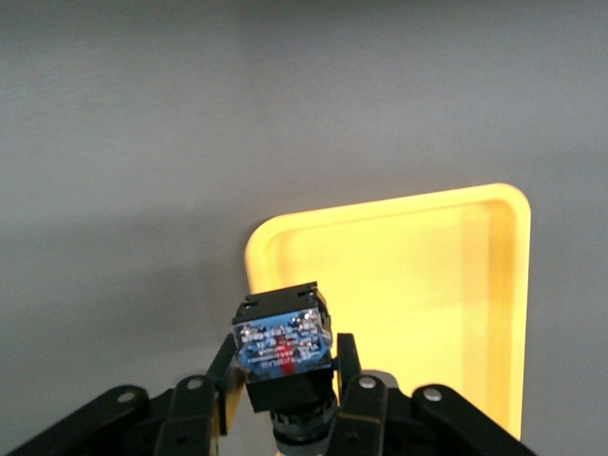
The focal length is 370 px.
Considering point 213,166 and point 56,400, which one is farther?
point 56,400

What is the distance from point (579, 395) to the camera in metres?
0.442

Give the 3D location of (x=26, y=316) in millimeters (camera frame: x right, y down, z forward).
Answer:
(-272, 85, 353)

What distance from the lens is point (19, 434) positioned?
1.263 feet

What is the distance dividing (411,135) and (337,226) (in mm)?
109

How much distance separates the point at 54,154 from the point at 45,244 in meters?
0.085

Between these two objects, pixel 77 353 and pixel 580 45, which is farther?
pixel 77 353

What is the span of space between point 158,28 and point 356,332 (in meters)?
0.336

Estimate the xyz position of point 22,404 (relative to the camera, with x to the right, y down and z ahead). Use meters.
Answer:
(-0.294, 0.180, 0.376)

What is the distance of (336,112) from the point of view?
12.94 inches

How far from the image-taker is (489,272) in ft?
1.255

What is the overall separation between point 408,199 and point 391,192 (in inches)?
1.11

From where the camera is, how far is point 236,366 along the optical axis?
0.141 m

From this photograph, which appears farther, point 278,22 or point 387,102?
point 387,102

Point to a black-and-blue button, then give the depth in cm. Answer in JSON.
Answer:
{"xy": [282, 343], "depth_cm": 13.4}

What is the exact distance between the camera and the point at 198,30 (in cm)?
30.2

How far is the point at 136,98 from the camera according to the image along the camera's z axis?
311 mm

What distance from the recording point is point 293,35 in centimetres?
31.0

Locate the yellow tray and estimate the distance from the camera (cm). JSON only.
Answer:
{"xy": [427, 286], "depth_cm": 38.0}
